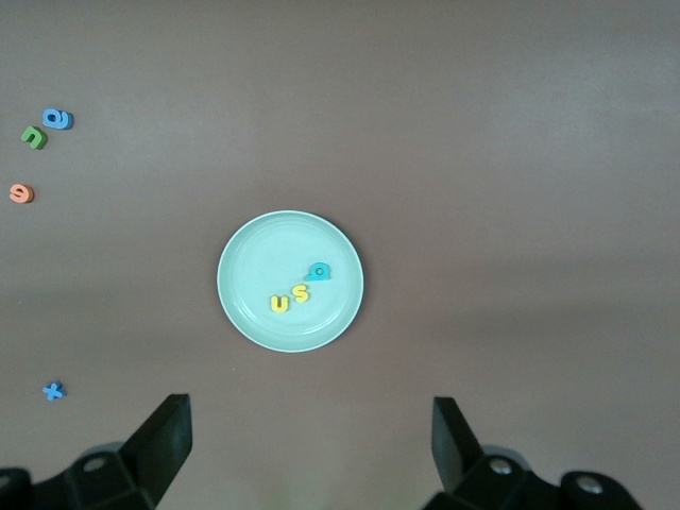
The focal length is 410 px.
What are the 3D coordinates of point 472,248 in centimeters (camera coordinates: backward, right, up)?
(-56.8, 17.9, 1.2)

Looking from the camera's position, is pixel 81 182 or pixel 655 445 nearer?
pixel 81 182

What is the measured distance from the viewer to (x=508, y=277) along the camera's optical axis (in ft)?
1.88

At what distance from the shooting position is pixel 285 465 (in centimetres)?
63.9

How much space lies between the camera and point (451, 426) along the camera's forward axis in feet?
0.41

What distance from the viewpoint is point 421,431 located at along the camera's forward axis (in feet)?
2.04

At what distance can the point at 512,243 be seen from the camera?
0.56m

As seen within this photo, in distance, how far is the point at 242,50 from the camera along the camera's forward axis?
52.6cm

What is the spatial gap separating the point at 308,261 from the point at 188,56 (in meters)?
0.31

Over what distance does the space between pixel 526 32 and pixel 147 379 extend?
28.14 inches

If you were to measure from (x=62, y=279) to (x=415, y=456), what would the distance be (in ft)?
1.93

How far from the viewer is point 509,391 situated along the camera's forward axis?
23.84 inches

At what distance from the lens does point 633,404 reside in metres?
0.60

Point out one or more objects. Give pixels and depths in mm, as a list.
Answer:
- green plate (250, 266): 574 mm

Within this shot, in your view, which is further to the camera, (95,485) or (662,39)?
(662,39)

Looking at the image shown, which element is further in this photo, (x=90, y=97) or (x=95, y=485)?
(x=90, y=97)

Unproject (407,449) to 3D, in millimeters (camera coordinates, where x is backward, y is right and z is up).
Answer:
(-628, 99, -297)

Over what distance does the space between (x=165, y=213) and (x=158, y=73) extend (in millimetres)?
182
